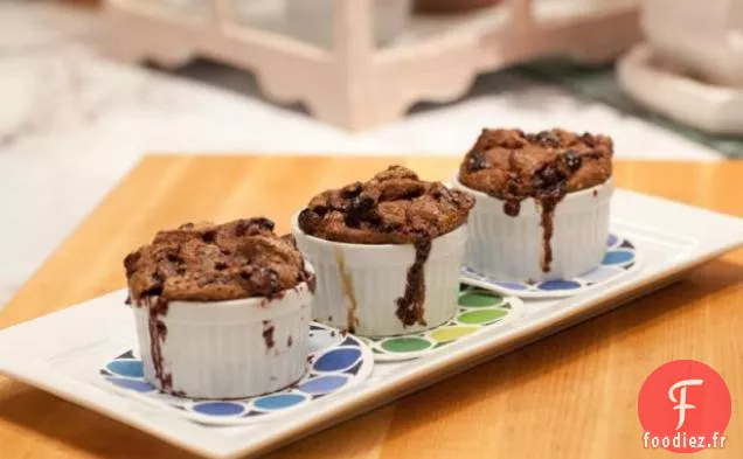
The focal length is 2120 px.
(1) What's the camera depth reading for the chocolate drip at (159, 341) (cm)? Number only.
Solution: 98.6
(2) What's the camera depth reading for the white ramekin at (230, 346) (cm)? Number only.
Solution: 98.2
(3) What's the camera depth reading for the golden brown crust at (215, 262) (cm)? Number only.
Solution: 99.5
